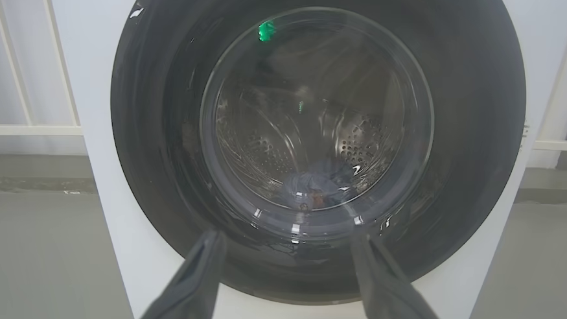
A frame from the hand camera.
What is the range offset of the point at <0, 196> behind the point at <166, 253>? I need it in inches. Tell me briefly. Around 27 inches, I think.
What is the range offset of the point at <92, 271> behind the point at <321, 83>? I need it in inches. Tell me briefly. Around 15 inches, I think.
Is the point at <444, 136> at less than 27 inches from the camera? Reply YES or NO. YES.
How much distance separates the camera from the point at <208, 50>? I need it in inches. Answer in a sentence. The depth is 14 inches.
